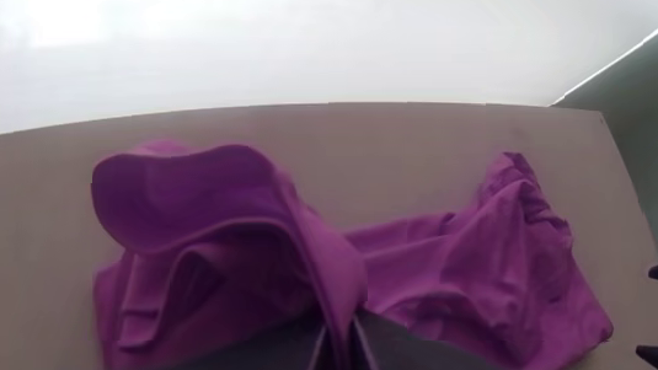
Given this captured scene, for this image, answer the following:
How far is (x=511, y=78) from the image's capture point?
2.694 feet

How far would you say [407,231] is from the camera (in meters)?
0.34

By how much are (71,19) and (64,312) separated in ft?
1.10

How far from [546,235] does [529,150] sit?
134mm

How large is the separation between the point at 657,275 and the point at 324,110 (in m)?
0.34

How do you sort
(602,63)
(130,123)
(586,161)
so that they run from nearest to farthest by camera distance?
1. (130,123)
2. (586,161)
3. (602,63)

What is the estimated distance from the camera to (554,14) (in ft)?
2.10

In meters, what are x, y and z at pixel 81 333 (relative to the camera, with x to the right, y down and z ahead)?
(-0.152, 0.089, 0.216)

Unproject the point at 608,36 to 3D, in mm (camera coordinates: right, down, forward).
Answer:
(598, -332, 732)

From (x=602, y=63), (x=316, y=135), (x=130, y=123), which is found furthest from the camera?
(x=602, y=63)

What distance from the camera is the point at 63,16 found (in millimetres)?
375

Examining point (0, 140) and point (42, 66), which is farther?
point (42, 66)

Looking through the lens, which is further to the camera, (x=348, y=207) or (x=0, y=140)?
(x=348, y=207)

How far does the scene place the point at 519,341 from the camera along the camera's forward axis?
1.084ft

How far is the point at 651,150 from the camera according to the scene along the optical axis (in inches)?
56.52

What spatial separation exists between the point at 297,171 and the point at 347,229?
0.06 metres

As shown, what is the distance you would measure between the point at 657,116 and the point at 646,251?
128.6 cm

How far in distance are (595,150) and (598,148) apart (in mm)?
15

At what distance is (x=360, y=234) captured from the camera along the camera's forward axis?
1.067 ft

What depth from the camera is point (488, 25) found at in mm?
638

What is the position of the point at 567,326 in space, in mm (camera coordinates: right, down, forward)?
(244, 142, 367)

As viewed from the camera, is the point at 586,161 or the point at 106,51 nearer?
the point at 106,51

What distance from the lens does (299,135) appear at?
0.34m
